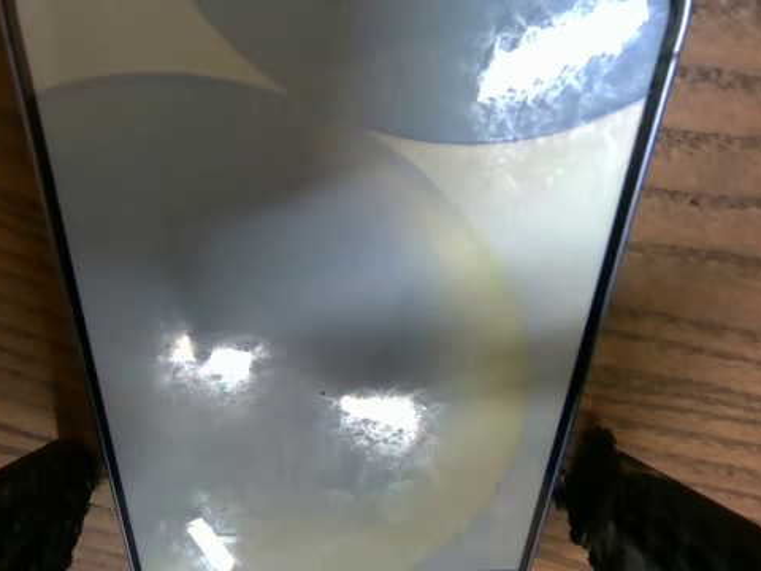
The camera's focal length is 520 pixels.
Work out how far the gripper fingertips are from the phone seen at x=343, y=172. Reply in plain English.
The Euclidean distance from the gripper fingertips to the phone seen at x=343, y=172 is 2.3 in.
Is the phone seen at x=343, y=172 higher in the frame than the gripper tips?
Yes.
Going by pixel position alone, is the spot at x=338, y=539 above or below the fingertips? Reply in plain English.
In the picture, the spot at x=338, y=539 is below the fingertips.
